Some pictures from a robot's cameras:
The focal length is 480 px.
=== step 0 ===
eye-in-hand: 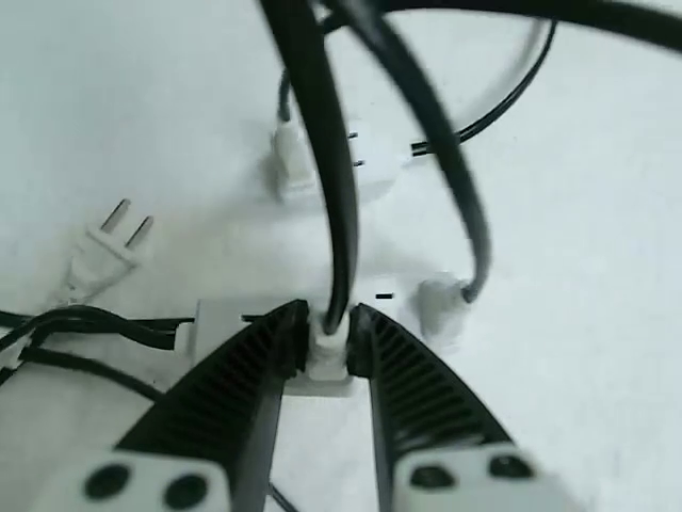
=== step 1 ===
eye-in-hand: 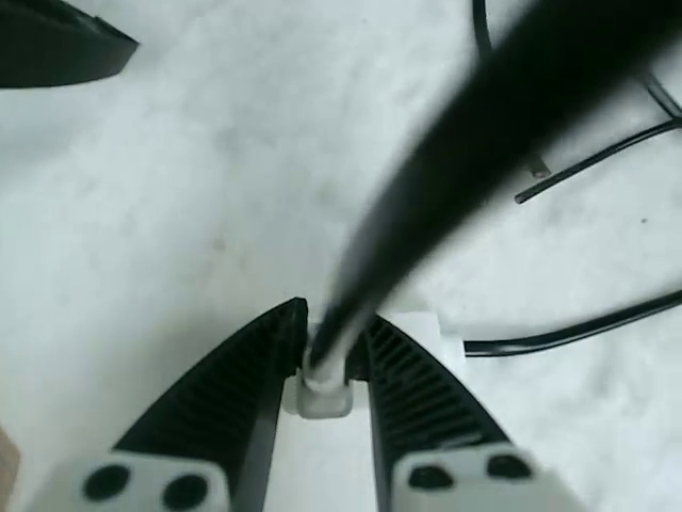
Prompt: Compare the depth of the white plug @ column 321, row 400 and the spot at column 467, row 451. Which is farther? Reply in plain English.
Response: Seen from the camera, of the white plug @ column 321, row 400 and the spot at column 467, row 451 the further one is the white plug @ column 321, row 400.

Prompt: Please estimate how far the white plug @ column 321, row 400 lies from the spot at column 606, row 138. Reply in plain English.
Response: The direct distance between the white plug @ column 321, row 400 and the spot at column 606, row 138 works out to 14.1 cm.

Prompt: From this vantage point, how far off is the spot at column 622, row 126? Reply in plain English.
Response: The distance between the lens and the spot at column 622, row 126 is 17.9 cm.

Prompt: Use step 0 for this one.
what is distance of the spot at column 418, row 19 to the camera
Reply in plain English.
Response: Looking through the camera, the spot at column 418, row 19 is about 22.3 cm away.

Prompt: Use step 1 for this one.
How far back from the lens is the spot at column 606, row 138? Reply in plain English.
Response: The z-distance from the camera to the spot at column 606, row 138 is 17.8 cm.

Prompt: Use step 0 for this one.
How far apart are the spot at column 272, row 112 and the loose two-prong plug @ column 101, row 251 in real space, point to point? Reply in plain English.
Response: The straight-line distance between the spot at column 272, row 112 and the loose two-prong plug @ column 101, row 251 is 9.2 cm.

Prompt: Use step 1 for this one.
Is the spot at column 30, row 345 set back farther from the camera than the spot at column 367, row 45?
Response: no

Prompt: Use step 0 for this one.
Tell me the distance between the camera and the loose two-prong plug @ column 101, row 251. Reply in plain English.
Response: The loose two-prong plug @ column 101, row 251 has a depth from the camera of 19.2 cm.

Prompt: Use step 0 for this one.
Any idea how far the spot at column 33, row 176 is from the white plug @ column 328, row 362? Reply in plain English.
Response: Straight-line distance, the spot at column 33, row 176 to the white plug @ column 328, row 362: 16.4 cm.

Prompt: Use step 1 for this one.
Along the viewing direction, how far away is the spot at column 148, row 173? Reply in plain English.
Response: The spot at column 148, row 173 is at a depth of 18.1 cm.

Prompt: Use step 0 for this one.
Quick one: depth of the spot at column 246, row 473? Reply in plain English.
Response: The spot at column 246, row 473 has a depth from the camera of 8.1 cm.

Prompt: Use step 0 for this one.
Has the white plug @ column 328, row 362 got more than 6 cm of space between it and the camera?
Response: yes

